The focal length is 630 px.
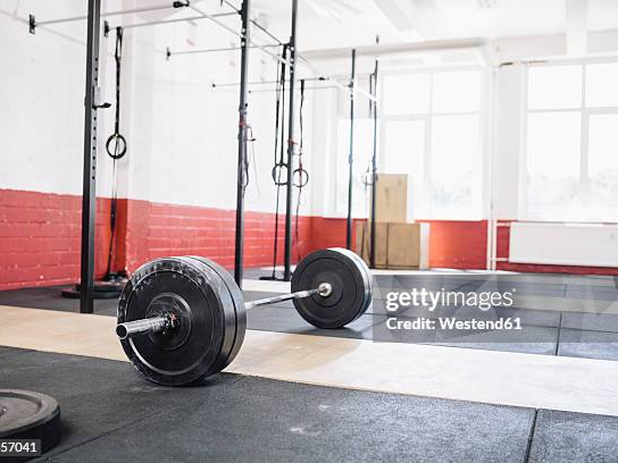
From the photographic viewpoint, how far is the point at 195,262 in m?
2.18

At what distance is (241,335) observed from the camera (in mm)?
2178

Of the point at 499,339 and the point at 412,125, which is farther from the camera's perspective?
the point at 412,125

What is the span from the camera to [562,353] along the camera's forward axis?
3.00 m

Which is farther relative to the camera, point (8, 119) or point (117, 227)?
point (117, 227)

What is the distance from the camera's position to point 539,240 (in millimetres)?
9408

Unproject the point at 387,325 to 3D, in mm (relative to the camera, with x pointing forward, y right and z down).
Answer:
(3782, 477, 566)

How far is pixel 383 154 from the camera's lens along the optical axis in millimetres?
10756

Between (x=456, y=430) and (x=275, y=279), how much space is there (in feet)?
16.3

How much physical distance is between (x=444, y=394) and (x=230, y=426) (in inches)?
31.8

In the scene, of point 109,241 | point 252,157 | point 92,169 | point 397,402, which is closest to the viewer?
point 397,402

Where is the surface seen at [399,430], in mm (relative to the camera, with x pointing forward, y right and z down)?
(1749, 252, 557)

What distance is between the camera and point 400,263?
9.31 metres

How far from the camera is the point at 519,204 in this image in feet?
31.9

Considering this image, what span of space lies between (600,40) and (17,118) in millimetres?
8029

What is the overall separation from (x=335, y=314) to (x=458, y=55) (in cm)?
708

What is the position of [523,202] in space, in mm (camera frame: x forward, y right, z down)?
(9806, 3355, -454)

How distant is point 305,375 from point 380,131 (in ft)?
28.8

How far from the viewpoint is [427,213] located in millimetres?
10356

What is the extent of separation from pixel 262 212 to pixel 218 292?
276 inches

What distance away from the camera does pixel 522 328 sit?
3.77m

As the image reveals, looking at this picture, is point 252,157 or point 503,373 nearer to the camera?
point 503,373

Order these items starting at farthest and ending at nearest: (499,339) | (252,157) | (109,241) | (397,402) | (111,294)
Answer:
(252,157)
(109,241)
(111,294)
(499,339)
(397,402)
